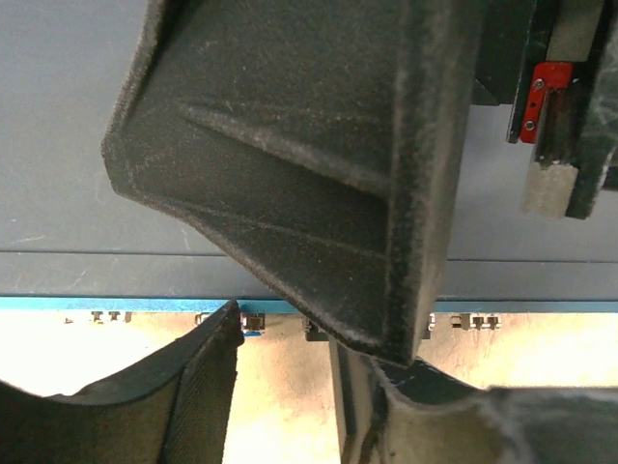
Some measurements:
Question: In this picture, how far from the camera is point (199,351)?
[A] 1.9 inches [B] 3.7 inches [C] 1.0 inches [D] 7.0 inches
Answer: B

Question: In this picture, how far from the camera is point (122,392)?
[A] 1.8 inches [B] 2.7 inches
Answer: B

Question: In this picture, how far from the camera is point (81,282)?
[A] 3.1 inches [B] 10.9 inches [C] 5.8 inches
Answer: C

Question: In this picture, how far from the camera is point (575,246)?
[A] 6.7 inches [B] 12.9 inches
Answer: A

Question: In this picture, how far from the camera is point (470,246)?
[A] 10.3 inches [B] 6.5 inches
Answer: B

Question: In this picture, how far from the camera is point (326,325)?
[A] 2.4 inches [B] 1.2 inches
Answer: A

